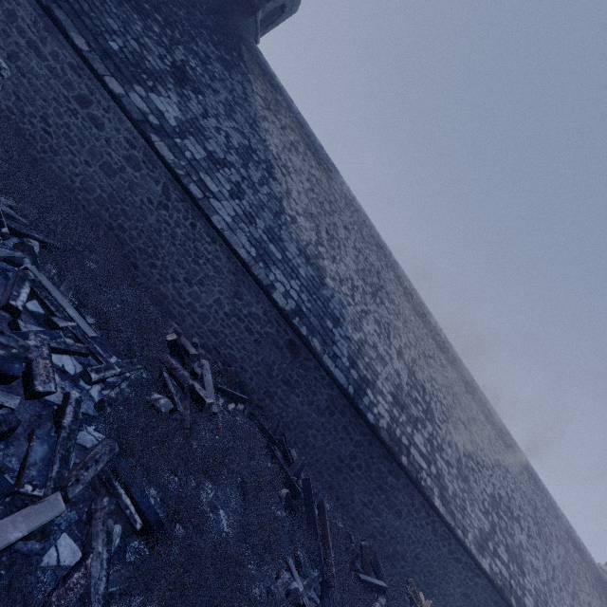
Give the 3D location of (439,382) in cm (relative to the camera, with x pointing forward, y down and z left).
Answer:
(1467, 383, -658)

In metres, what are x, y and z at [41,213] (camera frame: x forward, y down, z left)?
(5.92, -1.75, 5.11)

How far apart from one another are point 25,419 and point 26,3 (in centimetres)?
982

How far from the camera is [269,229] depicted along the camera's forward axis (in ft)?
31.8

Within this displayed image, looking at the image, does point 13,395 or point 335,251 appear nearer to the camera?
point 13,395

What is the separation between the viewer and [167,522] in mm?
3963

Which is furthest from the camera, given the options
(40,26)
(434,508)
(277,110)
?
(277,110)

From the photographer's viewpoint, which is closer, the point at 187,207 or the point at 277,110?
the point at 187,207

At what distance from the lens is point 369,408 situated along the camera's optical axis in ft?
32.4

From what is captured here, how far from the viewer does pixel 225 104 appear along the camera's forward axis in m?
10.5

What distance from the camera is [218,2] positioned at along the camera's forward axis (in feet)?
40.9

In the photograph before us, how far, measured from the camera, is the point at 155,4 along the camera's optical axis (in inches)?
386

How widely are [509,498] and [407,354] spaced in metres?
9.72

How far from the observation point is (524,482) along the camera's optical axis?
1758 centimetres

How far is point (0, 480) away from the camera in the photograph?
2.59m

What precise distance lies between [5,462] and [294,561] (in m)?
5.37

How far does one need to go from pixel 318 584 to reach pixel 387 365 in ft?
23.2

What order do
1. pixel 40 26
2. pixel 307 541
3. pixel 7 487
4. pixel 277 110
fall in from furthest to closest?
pixel 277 110 → pixel 40 26 → pixel 307 541 → pixel 7 487

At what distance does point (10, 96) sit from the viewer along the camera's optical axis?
7.31 metres

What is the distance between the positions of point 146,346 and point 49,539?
3.82 meters

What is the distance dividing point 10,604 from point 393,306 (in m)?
13.6

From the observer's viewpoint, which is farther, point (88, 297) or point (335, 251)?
point (335, 251)

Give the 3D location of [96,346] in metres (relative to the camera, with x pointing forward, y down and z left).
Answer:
(4.87, 0.69, 3.32)
